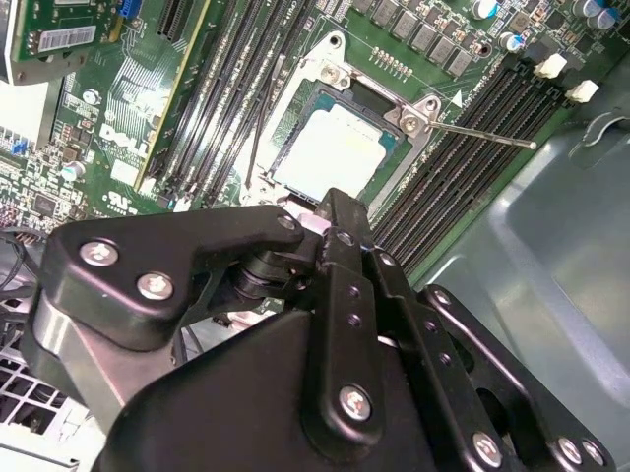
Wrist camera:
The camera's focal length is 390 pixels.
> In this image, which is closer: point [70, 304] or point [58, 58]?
point [70, 304]
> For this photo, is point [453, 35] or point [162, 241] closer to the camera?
point [162, 241]
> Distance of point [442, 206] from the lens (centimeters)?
22.1cm
